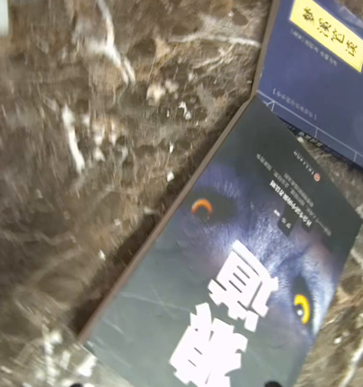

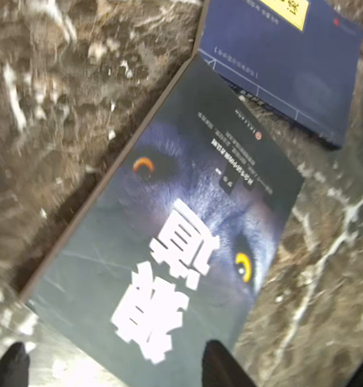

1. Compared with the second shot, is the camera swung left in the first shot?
yes
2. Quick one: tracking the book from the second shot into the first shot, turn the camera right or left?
right
